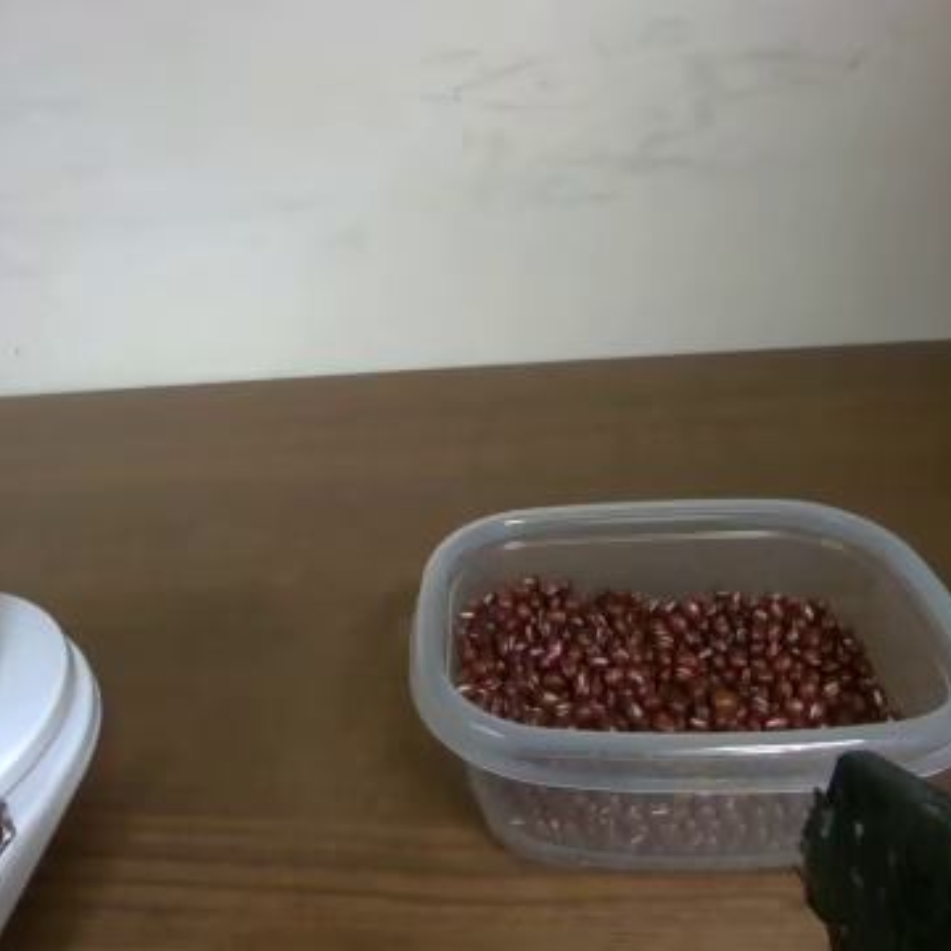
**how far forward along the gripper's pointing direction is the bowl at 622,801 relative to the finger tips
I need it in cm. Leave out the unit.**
10.9

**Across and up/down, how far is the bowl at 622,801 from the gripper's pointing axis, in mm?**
58 to the right, 113 down

